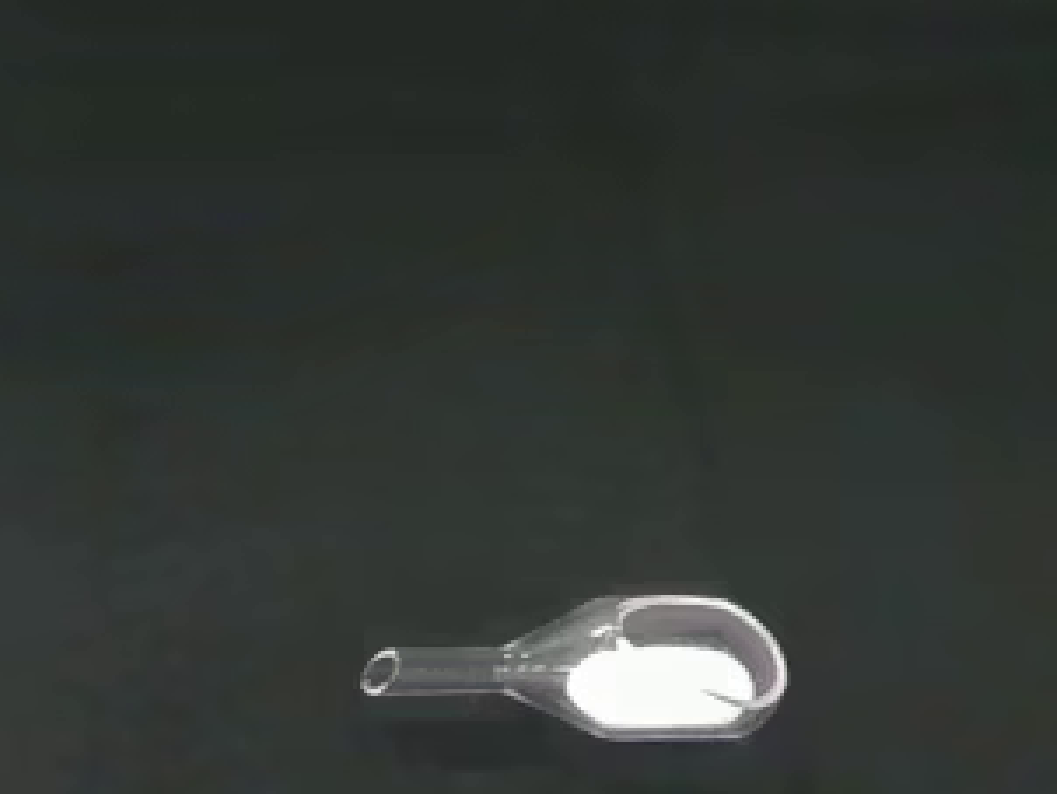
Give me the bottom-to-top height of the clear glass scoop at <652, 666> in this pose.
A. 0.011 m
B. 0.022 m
B
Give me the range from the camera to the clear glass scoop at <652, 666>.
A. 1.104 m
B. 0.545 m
B
